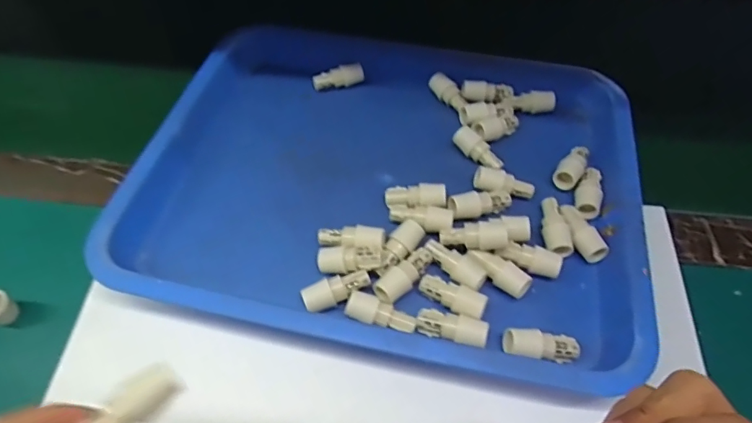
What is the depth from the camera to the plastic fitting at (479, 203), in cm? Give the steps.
Edge pixels: (449, 209), (509, 195)
Actual span across the view: about 5.5 cm
Apparent span = sqrt((509 - 449)^2 + (209 - 195)^2) = 62 px
Focal length: about 490 px
Distance from the camera = focal length * actual span / apparent span = 490 * 5.5 / 62 = 43.5 cm
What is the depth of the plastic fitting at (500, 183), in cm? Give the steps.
Edge pixels: (473, 176), (534, 188)
Actual span across the view: about 5.7 cm
Apparent span = sqrt((534 - 473)^2 + (188 - 176)^2) = 62 px
Distance from the camera = focal length * actual span / apparent span = 490 * 5.7 / 62 = 45.0 cm
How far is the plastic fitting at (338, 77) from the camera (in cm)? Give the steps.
Edge pixels: (312, 80), (364, 73)
Actual span across the view: about 5.8 cm
Apparent span = sqrt((364 - 312)^2 + (80 - 73)^2) = 52 px
Distance from the camera = focal length * actual span / apparent span = 490 * 5.8 / 52 = 54.7 cm
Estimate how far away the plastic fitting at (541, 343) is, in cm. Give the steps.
Edge pixels: (502, 337), (580, 352)
Actual span across the view: about 5.9 cm
Apparent span = sqrt((580 - 502)^2 + (352 - 337)^2) = 79 px
Distance from the camera = focal length * actual span / apparent span = 490 * 5.9 / 79 = 36.6 cm
